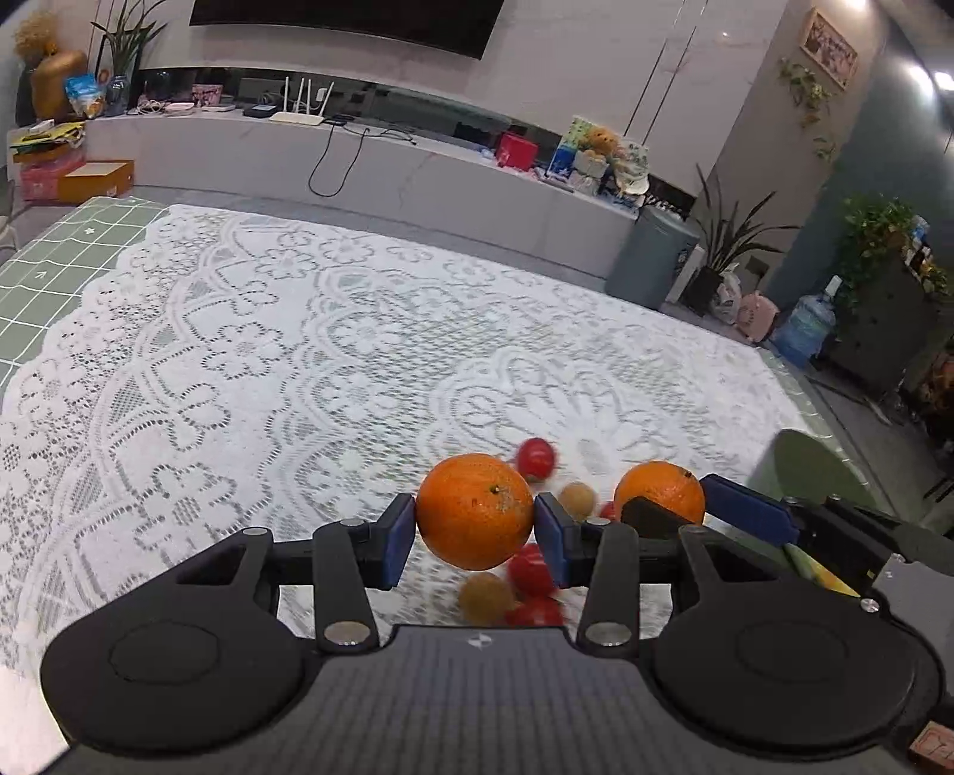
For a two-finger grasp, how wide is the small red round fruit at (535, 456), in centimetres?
2.6 centimetres
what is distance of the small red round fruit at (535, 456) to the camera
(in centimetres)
28.1 centimetres
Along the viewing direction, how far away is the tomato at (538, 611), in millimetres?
198 millimetres
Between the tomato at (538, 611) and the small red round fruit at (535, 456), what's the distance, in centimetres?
10.7 centimetres
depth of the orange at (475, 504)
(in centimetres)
13.5 centimetres
